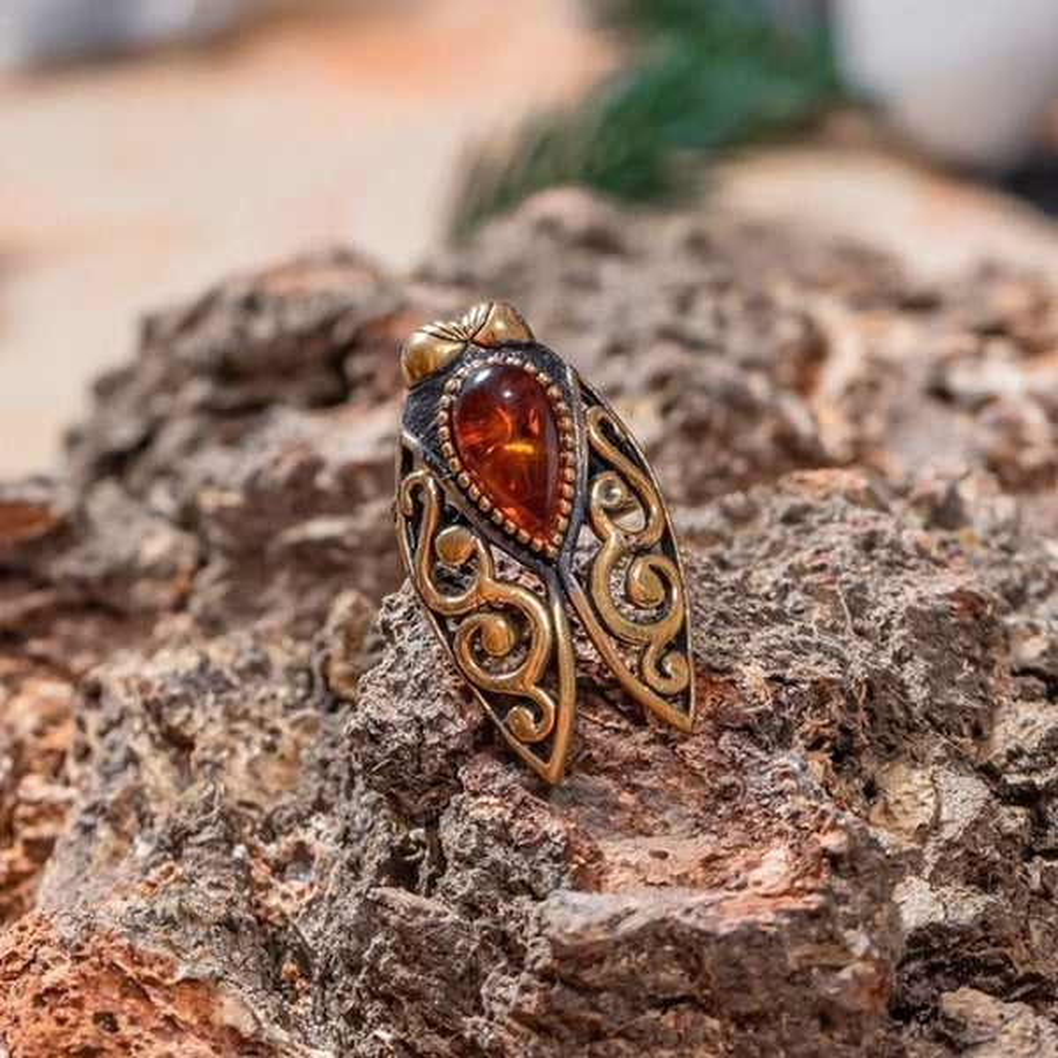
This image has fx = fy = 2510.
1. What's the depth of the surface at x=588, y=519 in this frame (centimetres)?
18.6 centimetres.
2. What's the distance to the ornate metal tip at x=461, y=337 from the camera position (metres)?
Roughly 0.187 metres.
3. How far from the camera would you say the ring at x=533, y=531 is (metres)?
It's 0.184 metres away.
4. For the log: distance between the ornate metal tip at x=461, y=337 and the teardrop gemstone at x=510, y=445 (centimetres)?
Around 0.9 centimetres.
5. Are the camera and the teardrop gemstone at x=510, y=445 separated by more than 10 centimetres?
yes
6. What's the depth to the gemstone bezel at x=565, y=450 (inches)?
Maybe 7.3 inches.
